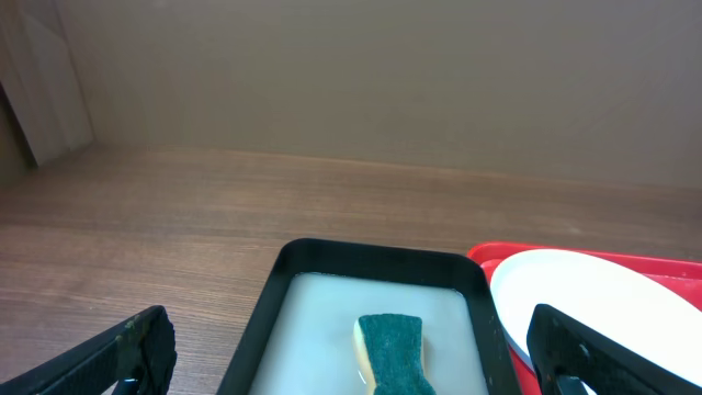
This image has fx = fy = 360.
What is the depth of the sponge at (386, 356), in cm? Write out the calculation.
True span ≈ 4.6 cm
Edge pixels: (359, 362), (423, 350)
Span in pixels = sqrt((423 - 359)^2 + (362 - 350)^2) = 65 px
Depth = focal length * true span / span in pixels = 360 * 4.6 / 65 = 25.5 cm
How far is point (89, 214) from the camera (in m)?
0.437
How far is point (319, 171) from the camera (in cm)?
57.4
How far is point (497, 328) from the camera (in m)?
0.265
